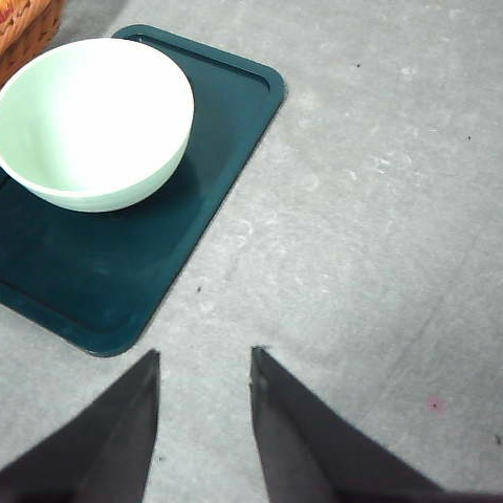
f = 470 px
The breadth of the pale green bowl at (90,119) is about 12.9 centimetres.
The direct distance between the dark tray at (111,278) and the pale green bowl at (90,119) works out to 12.4 centimetres.
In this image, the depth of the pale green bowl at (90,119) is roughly 35.7 centimetres.
